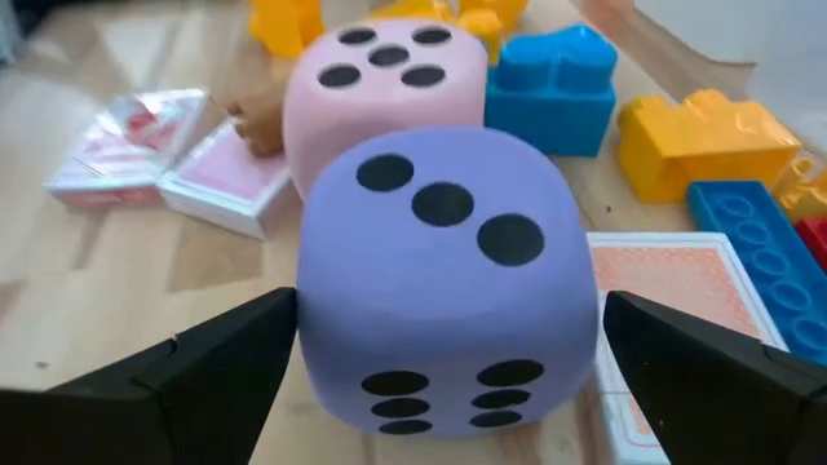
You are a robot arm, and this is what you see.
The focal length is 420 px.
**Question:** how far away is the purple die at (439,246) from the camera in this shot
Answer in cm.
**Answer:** The purple die at (439,246) sits about 9.8 cm away.

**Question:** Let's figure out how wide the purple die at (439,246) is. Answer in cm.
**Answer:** It's about 7.1 cm across.

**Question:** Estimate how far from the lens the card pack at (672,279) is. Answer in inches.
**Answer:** Close to 6.4 in.

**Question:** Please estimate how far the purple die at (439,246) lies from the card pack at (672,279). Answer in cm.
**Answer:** Somewhere around 11.6 cm.

